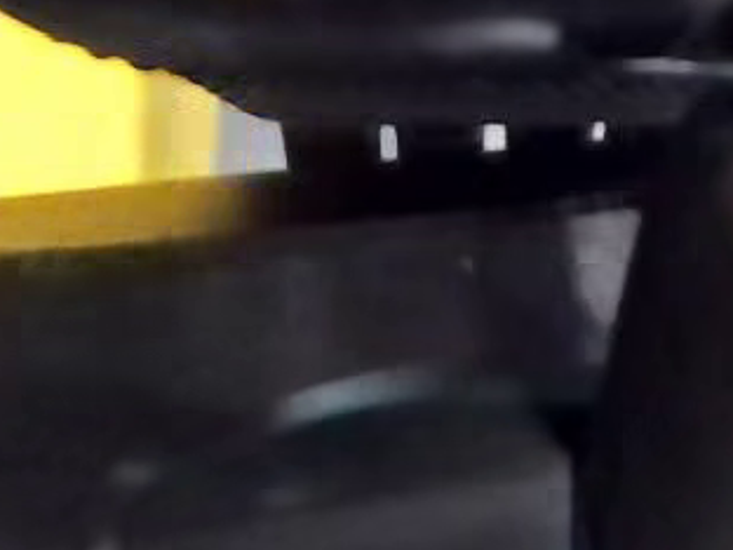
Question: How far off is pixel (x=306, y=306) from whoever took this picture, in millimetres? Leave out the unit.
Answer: 88

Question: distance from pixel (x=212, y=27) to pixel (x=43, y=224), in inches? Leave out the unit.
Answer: 1.9

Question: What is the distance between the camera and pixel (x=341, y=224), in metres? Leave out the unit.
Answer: 0.085

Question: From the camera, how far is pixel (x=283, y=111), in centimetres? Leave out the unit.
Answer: 7.2

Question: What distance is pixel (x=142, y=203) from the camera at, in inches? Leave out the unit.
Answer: 3.9

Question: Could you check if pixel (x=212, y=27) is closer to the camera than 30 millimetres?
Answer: No

